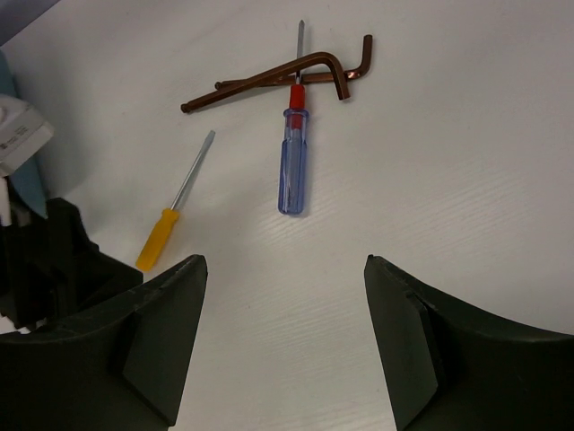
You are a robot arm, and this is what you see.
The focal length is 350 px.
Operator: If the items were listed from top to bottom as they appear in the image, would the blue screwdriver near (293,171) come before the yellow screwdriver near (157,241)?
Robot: Yes
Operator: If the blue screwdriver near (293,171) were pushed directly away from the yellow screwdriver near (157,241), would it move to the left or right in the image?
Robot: Right
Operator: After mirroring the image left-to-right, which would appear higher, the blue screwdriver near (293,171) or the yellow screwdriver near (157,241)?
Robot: The blue screwdriver
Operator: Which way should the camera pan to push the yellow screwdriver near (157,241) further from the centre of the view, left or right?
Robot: Right
